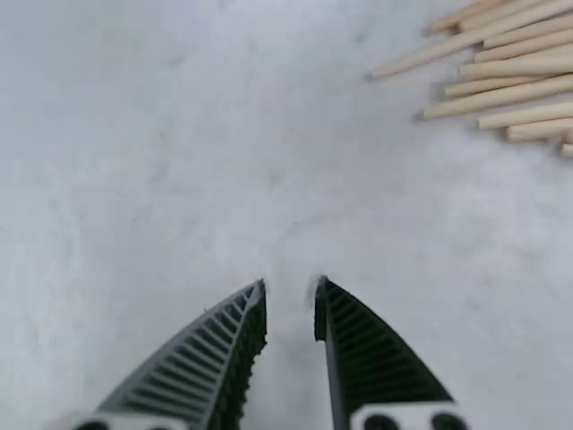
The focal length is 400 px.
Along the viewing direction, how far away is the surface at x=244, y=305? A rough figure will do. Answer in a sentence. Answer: The camera is separated from the surface at x=244, y=305 by 5 inches.
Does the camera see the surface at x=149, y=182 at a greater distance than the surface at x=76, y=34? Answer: no
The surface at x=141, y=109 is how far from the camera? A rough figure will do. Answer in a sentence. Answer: The camera is separated from the surface at x=141, y=109 by 9 inches.
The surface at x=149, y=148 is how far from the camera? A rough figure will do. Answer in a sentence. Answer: The picture puts the surface at x=149, y=148 at a depth of 8 inches.
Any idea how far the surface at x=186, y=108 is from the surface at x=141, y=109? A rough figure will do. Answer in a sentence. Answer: A straight line from the surface at x=186, y=108 to the surface at x=141, y=109 would be 1 inch long.
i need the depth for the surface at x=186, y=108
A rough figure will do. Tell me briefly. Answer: The camera depth at the surface at x=186, y=108 is 8 inches.
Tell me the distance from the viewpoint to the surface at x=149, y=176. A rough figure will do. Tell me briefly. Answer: The surface at x=149, y=176 sits 8 inches from the camera.
